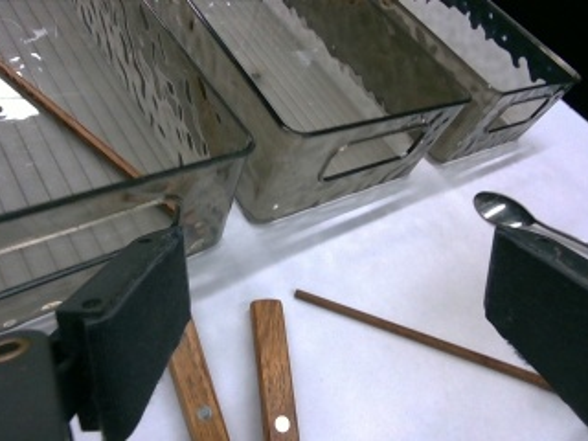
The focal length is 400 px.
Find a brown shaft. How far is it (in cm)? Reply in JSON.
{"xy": [276, 384], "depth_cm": 17.5}
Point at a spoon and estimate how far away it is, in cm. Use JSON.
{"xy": [497, 206], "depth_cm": 32.9}
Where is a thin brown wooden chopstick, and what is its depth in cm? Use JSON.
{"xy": [432, 342], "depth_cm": 23.1}
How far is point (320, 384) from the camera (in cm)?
19.7
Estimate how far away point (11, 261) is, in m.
0.182
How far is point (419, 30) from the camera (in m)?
0.311
